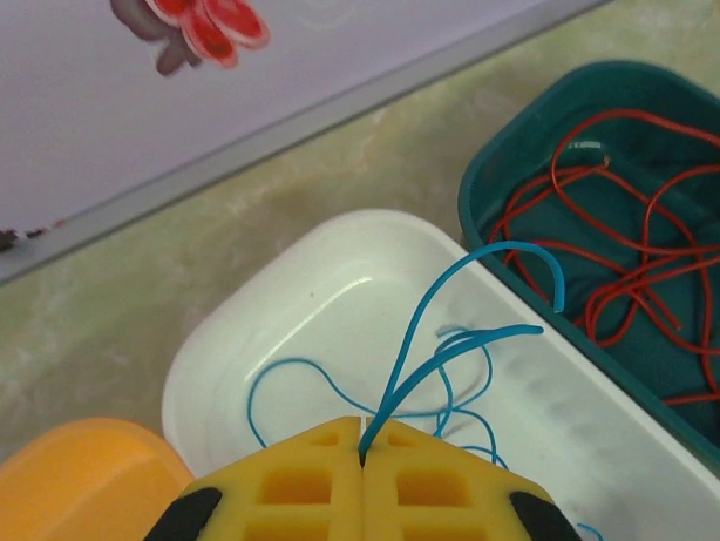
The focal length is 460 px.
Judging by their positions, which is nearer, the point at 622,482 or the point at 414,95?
the point at 622,482

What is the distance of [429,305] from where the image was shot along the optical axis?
0.277m

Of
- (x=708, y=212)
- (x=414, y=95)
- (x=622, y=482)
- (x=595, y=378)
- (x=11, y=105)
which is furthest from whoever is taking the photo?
(x=414, y=95)

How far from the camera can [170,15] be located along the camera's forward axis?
252 mm

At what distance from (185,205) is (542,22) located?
321 mm

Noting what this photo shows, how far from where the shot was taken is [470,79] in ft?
1.138

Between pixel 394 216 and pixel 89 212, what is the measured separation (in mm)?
240

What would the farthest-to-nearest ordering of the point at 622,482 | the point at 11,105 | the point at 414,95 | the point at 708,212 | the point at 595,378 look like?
1. the point at 414,95
2. the point at 708,212
3. the point at 11,105
4. the point at 622,482
5. the point at 595,378

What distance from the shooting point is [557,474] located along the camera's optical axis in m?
0.245

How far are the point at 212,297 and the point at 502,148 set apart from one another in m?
0.196

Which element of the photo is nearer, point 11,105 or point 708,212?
point 11,105

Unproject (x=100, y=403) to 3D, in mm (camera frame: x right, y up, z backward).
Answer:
(-155, -79, -272)

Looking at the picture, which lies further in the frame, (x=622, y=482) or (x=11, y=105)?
(x=11, y=105)

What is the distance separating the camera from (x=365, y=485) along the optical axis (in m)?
0.066

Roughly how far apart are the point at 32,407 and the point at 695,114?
16.60 inches

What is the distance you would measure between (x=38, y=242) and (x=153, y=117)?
12.9cm

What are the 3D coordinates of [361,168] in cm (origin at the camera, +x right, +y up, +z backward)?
(0.1, 7.1, -32.3)

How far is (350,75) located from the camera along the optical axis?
1.169 ft

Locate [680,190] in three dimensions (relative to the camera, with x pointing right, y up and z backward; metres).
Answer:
(0.204, 0.051, -0.292)

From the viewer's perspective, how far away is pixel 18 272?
314mm

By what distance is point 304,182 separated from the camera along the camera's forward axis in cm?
32.1

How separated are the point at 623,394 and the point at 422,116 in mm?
226

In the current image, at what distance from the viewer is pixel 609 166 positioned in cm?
30.3
